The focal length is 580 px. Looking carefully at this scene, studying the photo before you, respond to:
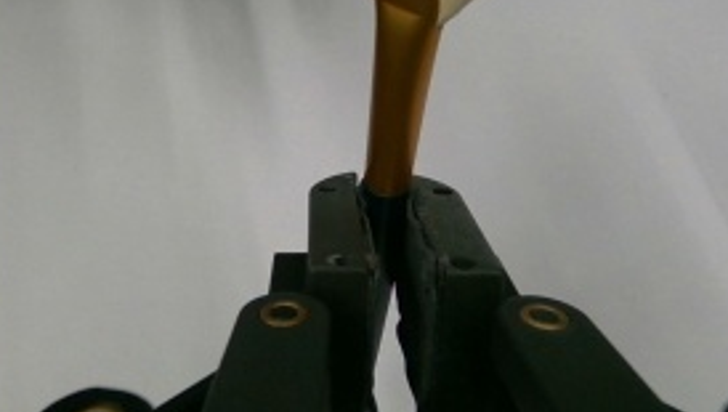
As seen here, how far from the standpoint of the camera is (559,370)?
2.51 inches

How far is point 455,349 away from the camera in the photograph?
0.08 metres

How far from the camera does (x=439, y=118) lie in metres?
0.25

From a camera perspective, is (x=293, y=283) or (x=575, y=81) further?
(x=575, y=81)

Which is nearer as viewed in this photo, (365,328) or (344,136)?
(365,328)

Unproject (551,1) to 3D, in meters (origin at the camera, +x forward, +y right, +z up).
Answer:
(0.265, 0.085, 0.093)

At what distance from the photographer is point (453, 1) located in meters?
0.08

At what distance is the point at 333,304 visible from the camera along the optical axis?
7.9 cm

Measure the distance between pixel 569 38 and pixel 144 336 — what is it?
0.22 metres

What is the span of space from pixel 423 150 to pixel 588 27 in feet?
0.31

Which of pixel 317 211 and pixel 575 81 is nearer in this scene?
pixel 317 211

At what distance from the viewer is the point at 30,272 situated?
229 mm

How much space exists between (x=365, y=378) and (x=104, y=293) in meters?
0.18

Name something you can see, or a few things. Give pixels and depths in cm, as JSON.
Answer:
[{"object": "makeup brush", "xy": [405, 59], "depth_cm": 8.3}]

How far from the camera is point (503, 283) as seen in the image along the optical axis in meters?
0.08

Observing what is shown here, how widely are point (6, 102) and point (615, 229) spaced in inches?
10.74

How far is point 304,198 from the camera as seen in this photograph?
236 mm

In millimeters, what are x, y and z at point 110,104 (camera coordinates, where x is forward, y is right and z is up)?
(256, -117, 47)
